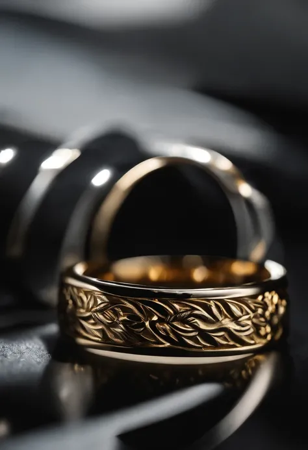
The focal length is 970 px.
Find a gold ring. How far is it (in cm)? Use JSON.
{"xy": [173, 306], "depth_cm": 8.8}
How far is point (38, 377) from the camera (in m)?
0.086
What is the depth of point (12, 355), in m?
0.091
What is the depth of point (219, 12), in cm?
12.4
